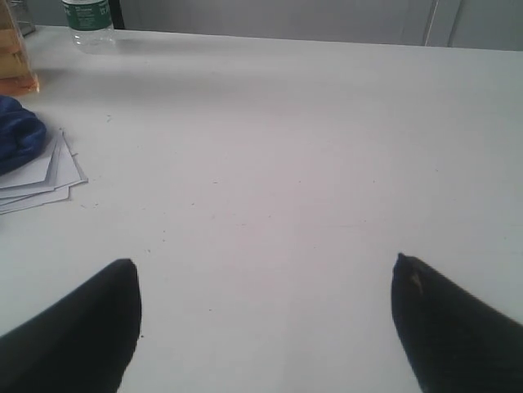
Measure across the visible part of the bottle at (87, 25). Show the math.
Actual span ≈ 5.7 cm
Endpoints: (71, 28), (111, 21)
Span in the image = √((111 − 71)² + (28 − 21)²) = 41 px
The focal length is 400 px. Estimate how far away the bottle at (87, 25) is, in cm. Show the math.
Depth = focal length × actual span / span in the image = 400 × 5.7 / 41 = 55.6 cm
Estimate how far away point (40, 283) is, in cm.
26.7
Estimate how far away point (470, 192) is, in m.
0.355
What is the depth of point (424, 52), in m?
0.663
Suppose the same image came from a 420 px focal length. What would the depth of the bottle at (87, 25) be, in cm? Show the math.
Depth = focal length × actual span / span in the image = 420 × 5.7 / 41 = 58.4 cm
